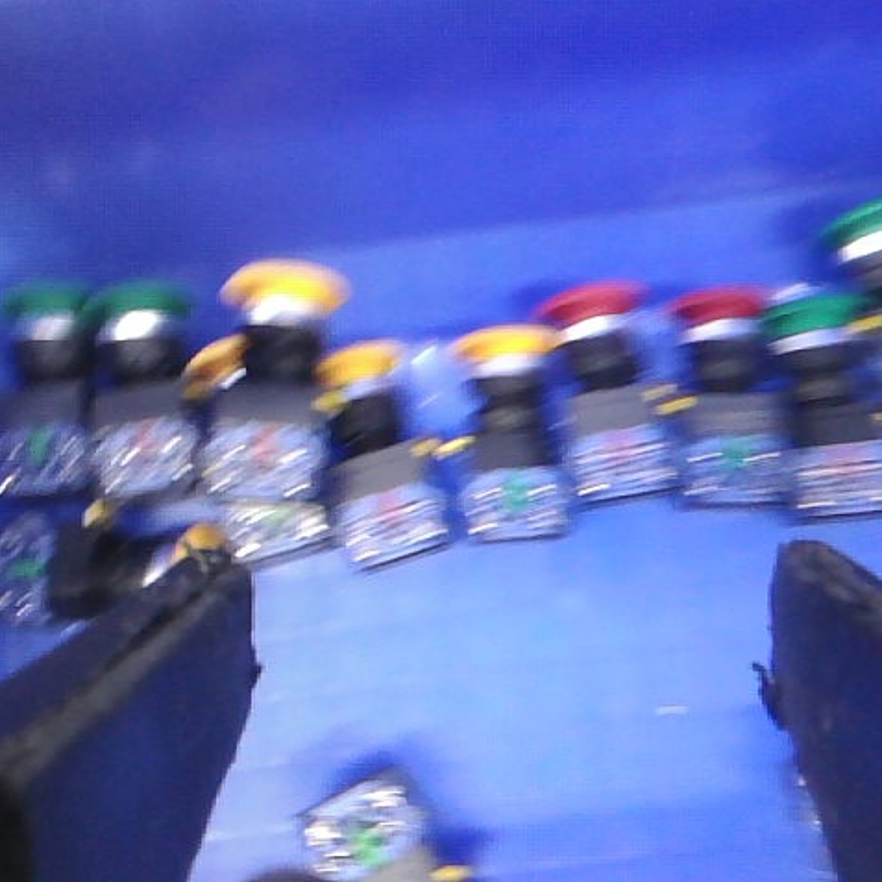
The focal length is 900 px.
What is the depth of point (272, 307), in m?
0.296
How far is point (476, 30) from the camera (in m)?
0.255
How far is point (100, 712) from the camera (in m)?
0.073
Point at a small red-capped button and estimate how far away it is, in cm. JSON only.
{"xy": [712, 304], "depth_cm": 31.8}
